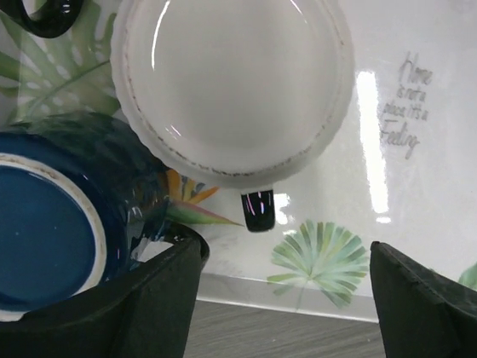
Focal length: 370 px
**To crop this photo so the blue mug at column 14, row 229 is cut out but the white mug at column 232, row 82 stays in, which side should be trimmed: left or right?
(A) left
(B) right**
A

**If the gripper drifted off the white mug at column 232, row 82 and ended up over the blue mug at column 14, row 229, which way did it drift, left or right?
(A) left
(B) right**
A

